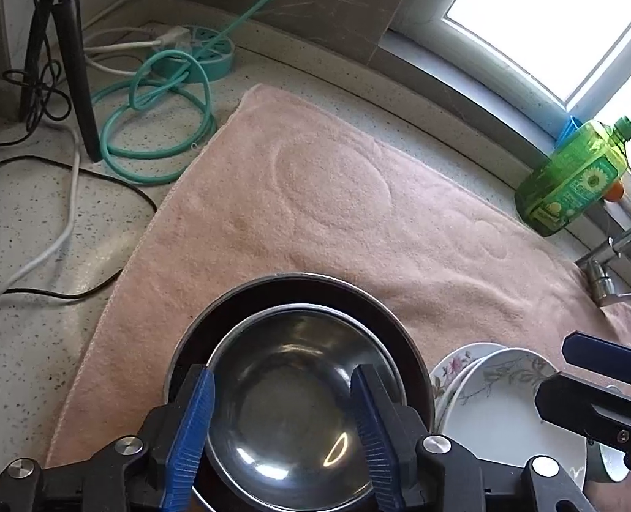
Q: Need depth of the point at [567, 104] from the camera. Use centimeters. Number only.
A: 56.2
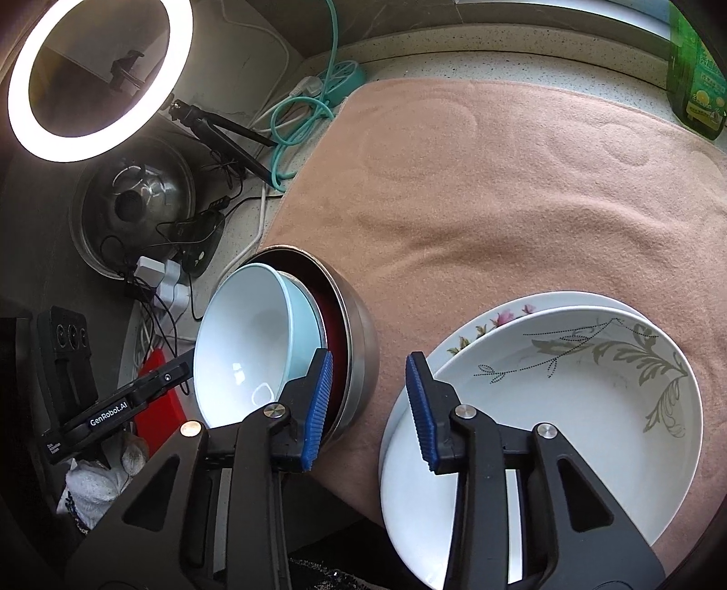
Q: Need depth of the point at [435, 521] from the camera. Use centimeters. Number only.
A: 11.6
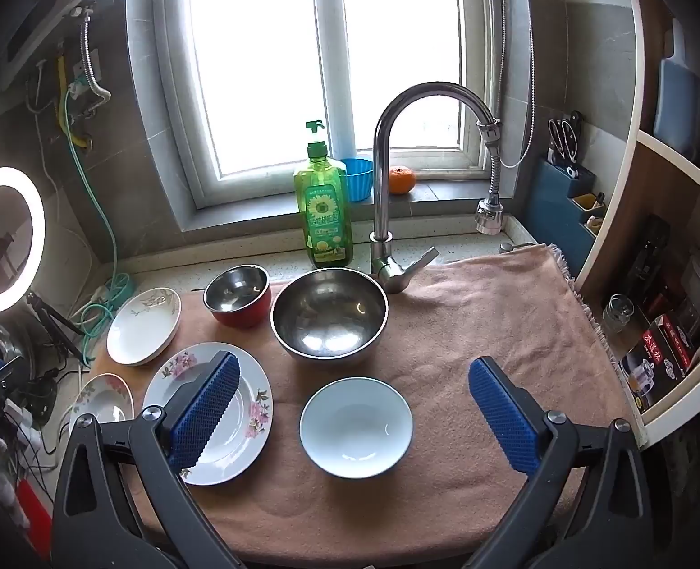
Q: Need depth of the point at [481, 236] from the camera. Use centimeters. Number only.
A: 59.9
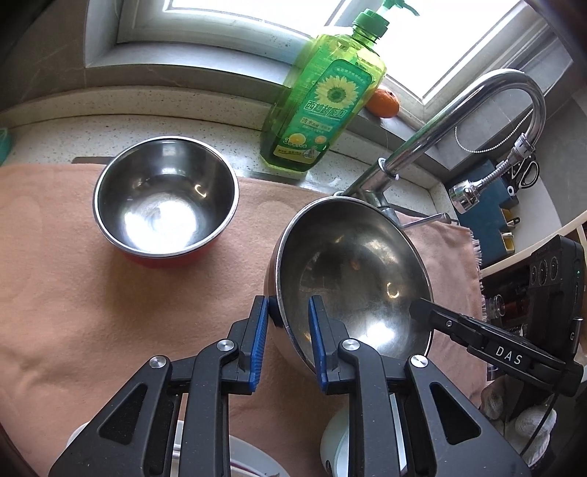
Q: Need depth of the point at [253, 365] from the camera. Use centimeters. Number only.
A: 7.2
